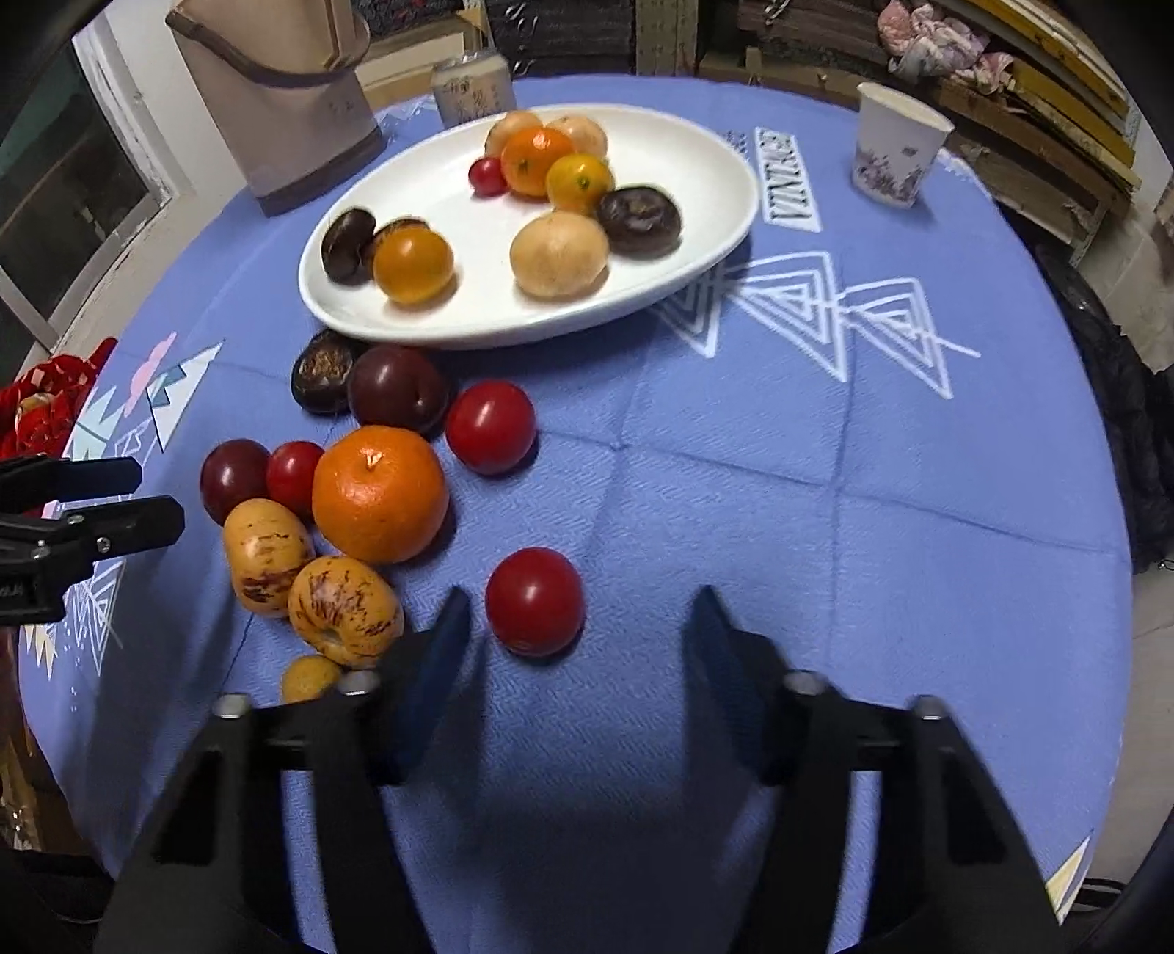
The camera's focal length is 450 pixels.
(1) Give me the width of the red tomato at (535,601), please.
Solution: A gripper closing on the red tomato at (535,601) needs an opening of about 29 mm.
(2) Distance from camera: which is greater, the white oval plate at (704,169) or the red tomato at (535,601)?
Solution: Out of the white oval plate at (704,169) and the red tomato at (535,601), the one further from the camera is the white oval plate.
